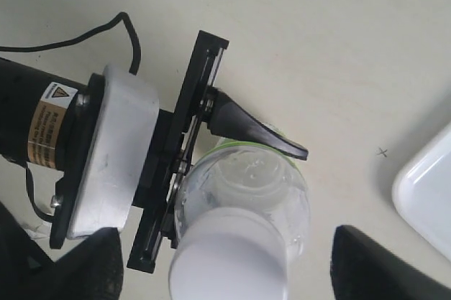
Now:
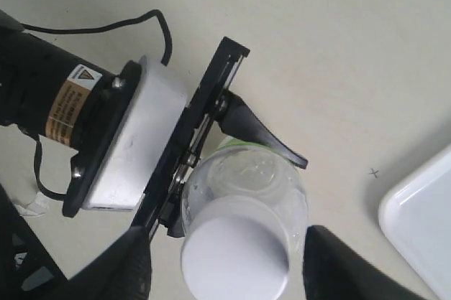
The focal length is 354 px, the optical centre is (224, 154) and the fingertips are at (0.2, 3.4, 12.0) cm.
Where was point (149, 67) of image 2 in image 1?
[112, 79]
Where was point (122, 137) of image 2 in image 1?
[95, 158]
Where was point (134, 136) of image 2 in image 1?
[107, 154]
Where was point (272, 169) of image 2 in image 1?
[272, 166]
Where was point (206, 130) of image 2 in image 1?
[194, 134]
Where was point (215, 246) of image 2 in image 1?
[204, 269]
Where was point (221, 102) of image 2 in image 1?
[206, 102]
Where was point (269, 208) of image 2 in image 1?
[262, 218]
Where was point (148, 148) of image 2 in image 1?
[126, 165]
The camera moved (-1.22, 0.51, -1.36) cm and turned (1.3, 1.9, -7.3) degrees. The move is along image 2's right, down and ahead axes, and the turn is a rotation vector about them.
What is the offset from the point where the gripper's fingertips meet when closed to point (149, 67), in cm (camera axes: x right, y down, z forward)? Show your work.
Match in image 1: (112, 79)
Lens distortion: small
With the camera's turn undone = (112, 79) rotated by (-1.3, -1.9, 7.3) degrees = (110, 72)
Shift in x = 110 - 149 = -39 px
Pixels from centre = 110 - 224 = -114 px
Depth = (focal length · move right - pixels from centre · move ahead) / shift = (354 · (-1.22) - (-114) · (-1.36)) / (-39) = (-431.88 - 155.04) / (-39) = -586.92 / (-39) = 15.0 cm
Right of the camera = (x - centre x) · depth / focal length = (149 - 224) · 15.0 / 354 = -3.2 cm
Down from the camera = (y - centre y) · depth / focal length = (67 - 154) · 15.0 / 354 = -3.7 cm
From the fingertips = (right, down, depth) - fingertips = (-3.2, -3.7, 15.0) - (0.2, 3.4, 12.0) = (-3.4, -7.1, 3.0) cm
Between the fingers? no
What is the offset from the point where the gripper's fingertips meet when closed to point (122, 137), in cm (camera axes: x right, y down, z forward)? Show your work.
Match in image 1: (95, 158)
Lens distortion: small
With the camera's turn undone = (95, 158) rotated by (-1.3, -1.9, 7.3) degrees = (82, 149)
Shift in x = 82 - 122 = -40 px
Pixels from centre = 82 - 224 = -142 px
Depth = (focal length · move right - pixels from centre · move ahead) / shift = (354 · (-1.22) - (-142) · (-1.36)) / (-40) = (-431.88 - 193.12) / (-40) = -625 / (-40) = 15.6 cm
Right of the camera = (x - centre x) · depth / focal length = (122 - 224) · 15.6 / 354 = -4.5 cm
Down from the camera = (y - centre y) · depth / focal length = (137 - 154) · 15.6 / 354 = -0.7 cm
From the fingertips = (right, down, depth) - fingertips = (-4.5, -0.7, 15.6) - (0.2, 3.4, 12.0) = (-4.7, -4.1, 3.6) cm
Between the fingers? no
